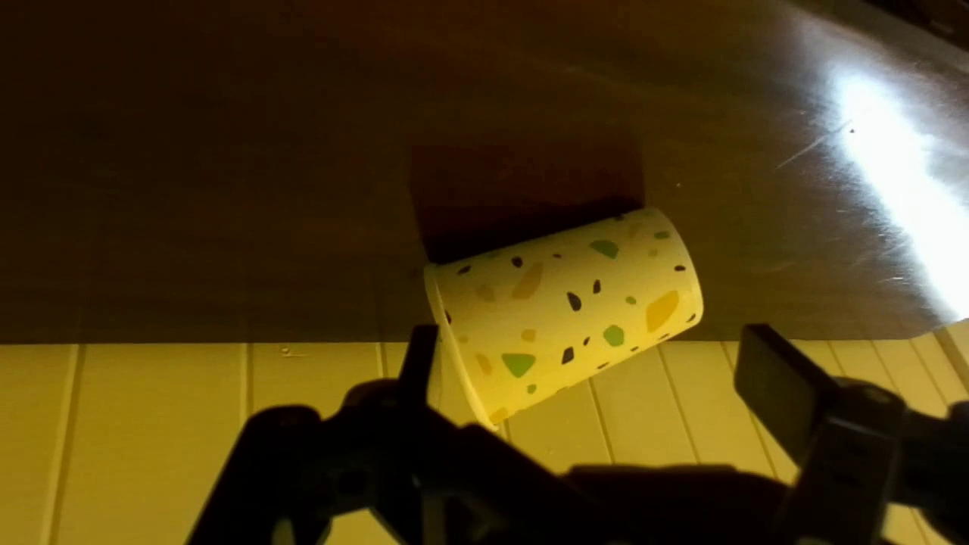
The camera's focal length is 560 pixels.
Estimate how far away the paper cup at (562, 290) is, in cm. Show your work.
Real size ≈ 6.3 cm
Edge pixels: (540, 238), (596, 371)
Apparent size = √((596 − 540)² + (371 − 238)²) = 144 px
Depth = focal length × real size ÷ apparent size = 560 × 6.3 ÷ 144 = 24.5 cm
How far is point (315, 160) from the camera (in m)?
0.195
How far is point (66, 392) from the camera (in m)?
0.283
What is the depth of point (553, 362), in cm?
22.7
